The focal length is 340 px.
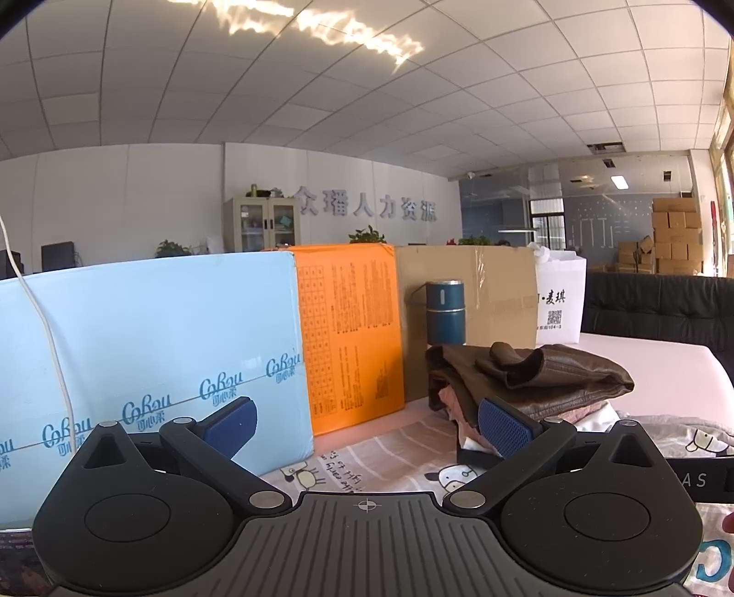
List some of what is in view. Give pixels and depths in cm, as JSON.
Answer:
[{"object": "light blue box", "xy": [147, 349], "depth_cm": 26.8}, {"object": "orange box", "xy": [353, 331], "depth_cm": 52.7}]

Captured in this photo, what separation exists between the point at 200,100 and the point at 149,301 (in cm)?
320.4

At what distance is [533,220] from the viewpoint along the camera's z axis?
5.973 metres

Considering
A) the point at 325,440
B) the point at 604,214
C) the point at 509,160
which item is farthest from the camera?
the point at 604,214

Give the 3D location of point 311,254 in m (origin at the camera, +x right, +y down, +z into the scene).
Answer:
(-0.082, -0.088, 0.478)

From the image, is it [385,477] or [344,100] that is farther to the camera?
[344,100]

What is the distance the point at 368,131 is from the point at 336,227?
141.1cm

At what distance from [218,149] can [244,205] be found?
91.4cm

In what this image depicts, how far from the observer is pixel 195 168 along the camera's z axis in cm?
340.2

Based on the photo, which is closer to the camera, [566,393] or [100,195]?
[566,393]

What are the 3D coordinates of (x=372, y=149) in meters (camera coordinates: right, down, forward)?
(0.046, -2.344, 4.413)

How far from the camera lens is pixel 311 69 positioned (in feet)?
7.431

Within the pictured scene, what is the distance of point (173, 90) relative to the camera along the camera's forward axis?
82.53 inches

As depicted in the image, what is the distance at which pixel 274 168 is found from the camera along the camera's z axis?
3.977m

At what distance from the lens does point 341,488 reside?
369 mm

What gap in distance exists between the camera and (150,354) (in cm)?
27.0

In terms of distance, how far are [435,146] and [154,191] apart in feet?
12.068

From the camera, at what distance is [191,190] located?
341.0cm
